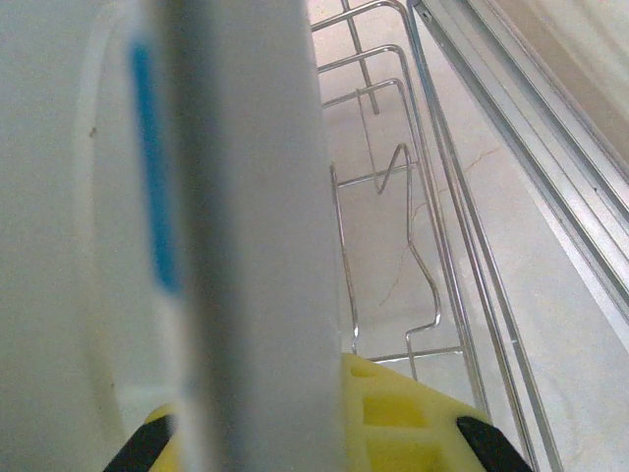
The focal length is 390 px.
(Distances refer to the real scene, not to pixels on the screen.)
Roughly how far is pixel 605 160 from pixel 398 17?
0.18 m

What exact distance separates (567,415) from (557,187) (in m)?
0.13

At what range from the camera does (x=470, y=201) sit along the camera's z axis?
0.24m

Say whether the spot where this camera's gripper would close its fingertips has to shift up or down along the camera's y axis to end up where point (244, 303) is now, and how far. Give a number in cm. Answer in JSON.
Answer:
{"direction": "up", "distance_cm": 2.7}

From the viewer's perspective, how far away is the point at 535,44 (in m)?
0.28

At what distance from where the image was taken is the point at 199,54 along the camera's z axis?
4.0cm

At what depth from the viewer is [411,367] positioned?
226mm

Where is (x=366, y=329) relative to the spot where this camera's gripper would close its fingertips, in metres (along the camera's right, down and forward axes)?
(0.032, 0.025, 0.146)

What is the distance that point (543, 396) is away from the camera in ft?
0.66

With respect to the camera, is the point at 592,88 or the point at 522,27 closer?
the point at 592,88

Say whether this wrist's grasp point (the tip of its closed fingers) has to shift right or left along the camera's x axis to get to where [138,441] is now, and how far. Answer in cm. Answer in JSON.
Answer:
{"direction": "left", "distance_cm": 2.8}

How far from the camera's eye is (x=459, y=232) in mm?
236

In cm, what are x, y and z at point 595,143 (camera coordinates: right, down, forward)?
(18.2, -6.0, 24.6)

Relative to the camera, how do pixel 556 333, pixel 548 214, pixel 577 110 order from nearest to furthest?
pixel 556 333, pixel 548 214, pixel 577 110

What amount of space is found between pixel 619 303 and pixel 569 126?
11.9 cm

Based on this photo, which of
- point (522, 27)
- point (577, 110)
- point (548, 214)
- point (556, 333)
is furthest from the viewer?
point (522, 27)

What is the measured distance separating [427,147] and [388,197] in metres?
0.04

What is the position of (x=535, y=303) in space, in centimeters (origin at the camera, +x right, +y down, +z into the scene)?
(12.4, 3.7, 21.3)

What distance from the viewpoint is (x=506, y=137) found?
0.25 m

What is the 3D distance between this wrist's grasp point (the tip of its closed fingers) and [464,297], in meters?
0.16

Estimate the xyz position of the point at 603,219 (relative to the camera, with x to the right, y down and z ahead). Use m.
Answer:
(0.172, -0.010, 0.226)

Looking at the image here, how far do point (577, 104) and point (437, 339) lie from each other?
0.612 ft

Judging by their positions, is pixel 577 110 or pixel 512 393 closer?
pixel 512 393

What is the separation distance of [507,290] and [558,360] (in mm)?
43

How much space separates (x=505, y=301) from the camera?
0.22 meters

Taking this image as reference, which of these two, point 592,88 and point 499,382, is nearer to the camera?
point 499,382

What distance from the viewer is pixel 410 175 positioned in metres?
0.26
